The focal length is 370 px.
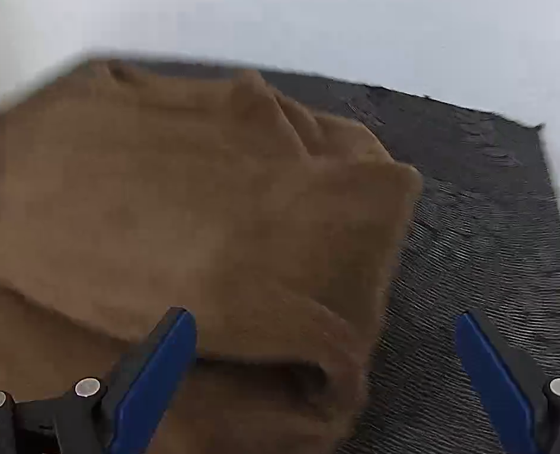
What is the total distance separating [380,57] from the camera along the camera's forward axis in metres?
0.409

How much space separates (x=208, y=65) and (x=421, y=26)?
306mm

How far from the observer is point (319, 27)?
41.2cm

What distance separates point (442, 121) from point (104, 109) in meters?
0.380

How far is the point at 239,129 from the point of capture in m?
0.323

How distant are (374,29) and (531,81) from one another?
0.210m

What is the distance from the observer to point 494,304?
0.223 metres

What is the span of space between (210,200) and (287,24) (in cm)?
29.5

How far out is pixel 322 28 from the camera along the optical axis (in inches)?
16.21

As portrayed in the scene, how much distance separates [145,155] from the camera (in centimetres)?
30.2

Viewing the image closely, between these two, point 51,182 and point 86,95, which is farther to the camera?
point 86,95

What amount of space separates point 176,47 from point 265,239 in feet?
1.384

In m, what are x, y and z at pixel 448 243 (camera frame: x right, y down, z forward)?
(0.128, 0.014, 0.259)

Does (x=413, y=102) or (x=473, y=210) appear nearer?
(x=473, y=210)

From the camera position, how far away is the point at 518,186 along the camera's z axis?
30.3 cm

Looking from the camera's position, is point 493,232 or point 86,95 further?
point 86,95

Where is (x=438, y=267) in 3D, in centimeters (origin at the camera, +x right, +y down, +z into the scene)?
(11.3, 3.1, 24.5)

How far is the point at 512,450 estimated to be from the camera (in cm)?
6.0

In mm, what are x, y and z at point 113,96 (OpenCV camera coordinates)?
(-194, -144, 371)

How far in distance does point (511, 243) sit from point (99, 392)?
29.9 centimetres

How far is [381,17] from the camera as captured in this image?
373mm
